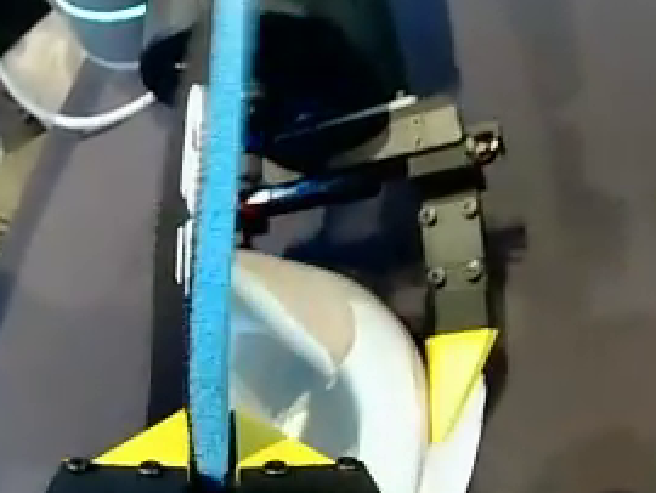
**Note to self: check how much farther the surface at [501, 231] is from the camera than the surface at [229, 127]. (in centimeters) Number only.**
13.5

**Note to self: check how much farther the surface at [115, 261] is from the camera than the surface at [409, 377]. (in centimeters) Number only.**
20.4

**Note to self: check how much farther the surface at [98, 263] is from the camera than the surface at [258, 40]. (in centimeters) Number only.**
21.4

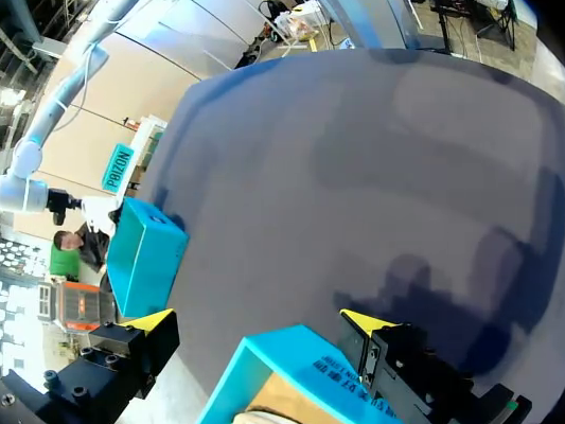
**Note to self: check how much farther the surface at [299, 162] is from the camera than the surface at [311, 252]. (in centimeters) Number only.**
6.9

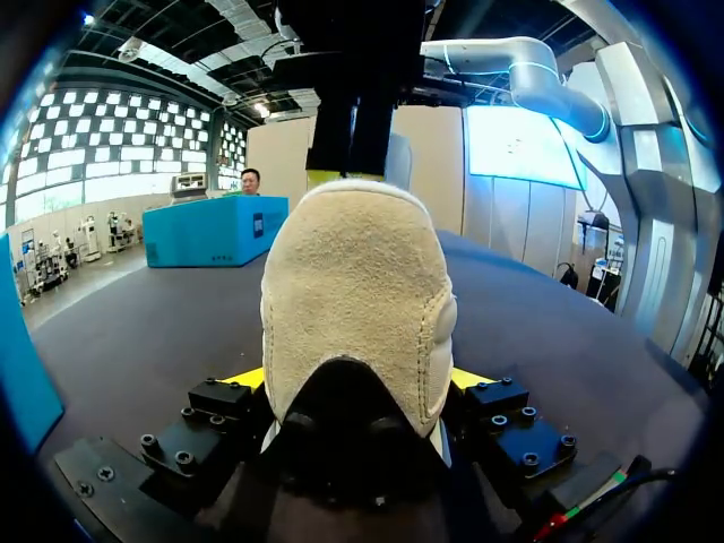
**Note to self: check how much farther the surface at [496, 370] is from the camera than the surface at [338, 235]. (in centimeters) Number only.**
7.7

